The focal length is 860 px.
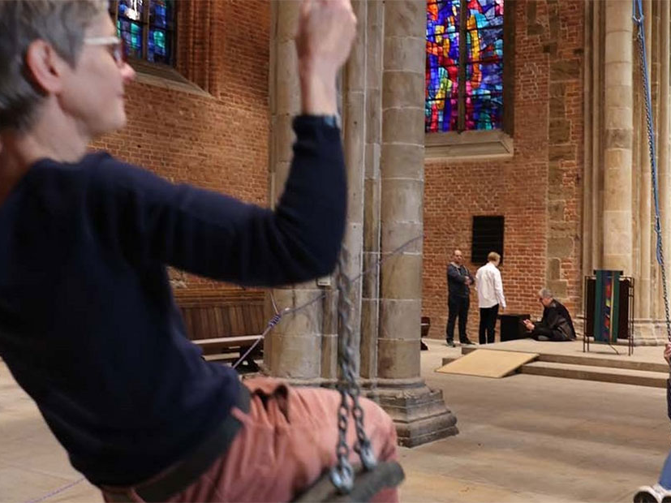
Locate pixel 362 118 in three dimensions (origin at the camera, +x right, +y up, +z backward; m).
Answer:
(0.19, 0.93, -6.08)

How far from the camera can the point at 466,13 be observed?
15.6 meters

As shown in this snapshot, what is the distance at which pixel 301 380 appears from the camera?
578 centimetres

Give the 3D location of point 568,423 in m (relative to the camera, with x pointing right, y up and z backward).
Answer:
(1.89, -1.40, -7.04)

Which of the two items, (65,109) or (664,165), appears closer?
(65,109)

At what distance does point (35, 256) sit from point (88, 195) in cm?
9

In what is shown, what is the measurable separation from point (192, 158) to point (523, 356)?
21.3 ft

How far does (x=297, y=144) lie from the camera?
0.98m

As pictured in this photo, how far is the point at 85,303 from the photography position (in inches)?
37.1

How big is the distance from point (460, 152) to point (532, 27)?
240 centimetres

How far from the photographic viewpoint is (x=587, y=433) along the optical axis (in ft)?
21.8

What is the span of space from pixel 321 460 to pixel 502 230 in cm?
1395

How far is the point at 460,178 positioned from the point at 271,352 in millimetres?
9943

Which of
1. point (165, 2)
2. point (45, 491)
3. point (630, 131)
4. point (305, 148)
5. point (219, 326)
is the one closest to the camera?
point (305, 148)

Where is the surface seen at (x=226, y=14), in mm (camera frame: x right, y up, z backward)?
(-1848, 4032, -14645)

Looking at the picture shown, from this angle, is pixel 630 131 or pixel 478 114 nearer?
pixel 630 131

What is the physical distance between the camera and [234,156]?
15006 millimetres

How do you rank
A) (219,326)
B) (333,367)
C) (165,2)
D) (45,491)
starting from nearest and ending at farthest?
(45,491)
(333,367)
(219,326)
(165,2)

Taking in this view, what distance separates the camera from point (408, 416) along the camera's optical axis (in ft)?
19.9

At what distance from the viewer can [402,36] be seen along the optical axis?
626 centimetres

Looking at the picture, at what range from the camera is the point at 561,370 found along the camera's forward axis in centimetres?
1008

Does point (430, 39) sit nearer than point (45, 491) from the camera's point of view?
No

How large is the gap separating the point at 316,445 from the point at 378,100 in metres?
5.29
